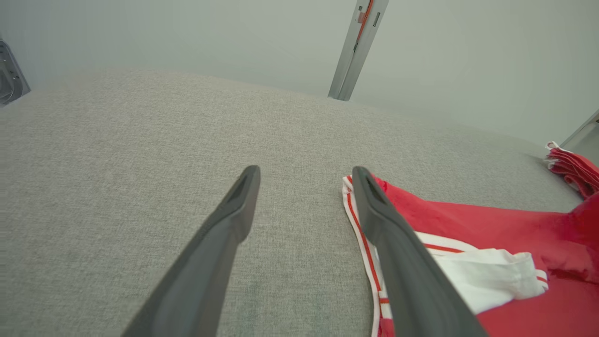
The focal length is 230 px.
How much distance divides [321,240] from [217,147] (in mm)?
149

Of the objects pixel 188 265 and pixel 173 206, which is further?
pixel 173 206

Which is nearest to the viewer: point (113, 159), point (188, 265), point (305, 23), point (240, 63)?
point (188, 265)

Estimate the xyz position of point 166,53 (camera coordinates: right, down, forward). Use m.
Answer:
(-0.382, -0.306, 0.641)

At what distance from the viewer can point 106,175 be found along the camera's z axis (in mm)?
199

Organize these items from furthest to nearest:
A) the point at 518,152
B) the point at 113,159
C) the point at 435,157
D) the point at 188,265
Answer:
1. the point at 518,152
2. the point at 435,157
3. the point at 113,159
4. the point at 188,265

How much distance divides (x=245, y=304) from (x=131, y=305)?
0.073 metres

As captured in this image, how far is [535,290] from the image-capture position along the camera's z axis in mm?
174

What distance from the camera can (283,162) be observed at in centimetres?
25.6

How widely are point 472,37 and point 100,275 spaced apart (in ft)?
2.959

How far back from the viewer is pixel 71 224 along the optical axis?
6.42 inches

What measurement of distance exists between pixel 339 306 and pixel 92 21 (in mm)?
867

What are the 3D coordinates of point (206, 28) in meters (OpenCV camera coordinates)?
(-0.251, -0.354, 0.602)

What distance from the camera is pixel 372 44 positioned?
0.641m

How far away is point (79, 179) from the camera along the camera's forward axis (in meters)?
0.191

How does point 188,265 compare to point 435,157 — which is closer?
point 188,265

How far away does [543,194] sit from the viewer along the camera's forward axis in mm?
336

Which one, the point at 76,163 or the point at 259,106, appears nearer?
the point at 76,163

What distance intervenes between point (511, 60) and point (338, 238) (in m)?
0.868

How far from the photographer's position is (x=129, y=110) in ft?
0.896

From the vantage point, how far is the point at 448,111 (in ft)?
2.576

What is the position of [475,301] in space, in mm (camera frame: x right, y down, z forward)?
(136, 110, 169)

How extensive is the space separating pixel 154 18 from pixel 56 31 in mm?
297
